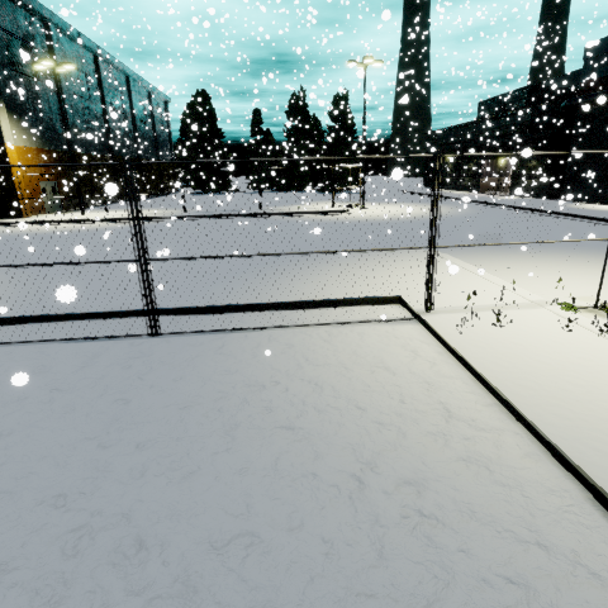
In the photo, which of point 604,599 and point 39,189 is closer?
point 604,599

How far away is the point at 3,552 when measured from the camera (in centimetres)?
326

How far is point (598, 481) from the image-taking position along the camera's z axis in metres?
3.48

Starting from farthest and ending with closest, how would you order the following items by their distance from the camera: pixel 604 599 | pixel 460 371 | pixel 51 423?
pixel 460 371 > pixel 51 423 > pixel 604 599

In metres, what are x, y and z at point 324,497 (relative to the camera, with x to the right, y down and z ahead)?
(0.19, 1.75, 3.65)

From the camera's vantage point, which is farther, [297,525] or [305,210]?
[305,210]

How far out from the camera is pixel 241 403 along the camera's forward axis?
5233mm

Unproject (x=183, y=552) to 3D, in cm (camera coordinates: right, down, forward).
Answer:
(-94, 194, 318)

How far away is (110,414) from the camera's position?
509cm

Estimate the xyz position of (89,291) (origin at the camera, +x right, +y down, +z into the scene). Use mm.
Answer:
(-5243, -290, 10073)

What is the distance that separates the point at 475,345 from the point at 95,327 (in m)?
7.06

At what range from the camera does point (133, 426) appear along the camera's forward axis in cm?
483

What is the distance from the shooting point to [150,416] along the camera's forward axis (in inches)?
198

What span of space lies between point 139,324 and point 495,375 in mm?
5948

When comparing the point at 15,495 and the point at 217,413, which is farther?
the point at 217,413

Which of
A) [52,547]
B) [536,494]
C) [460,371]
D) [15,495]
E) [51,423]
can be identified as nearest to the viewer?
[52,547]

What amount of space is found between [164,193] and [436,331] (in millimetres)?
67566

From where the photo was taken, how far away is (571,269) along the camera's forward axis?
11.8 metres

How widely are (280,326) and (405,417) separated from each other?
345 cm

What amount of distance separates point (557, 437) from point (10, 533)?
201 inches

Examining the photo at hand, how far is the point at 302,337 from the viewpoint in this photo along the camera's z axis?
7239 millimetres

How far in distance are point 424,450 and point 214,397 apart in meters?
2.74

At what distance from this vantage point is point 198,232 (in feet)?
71.4
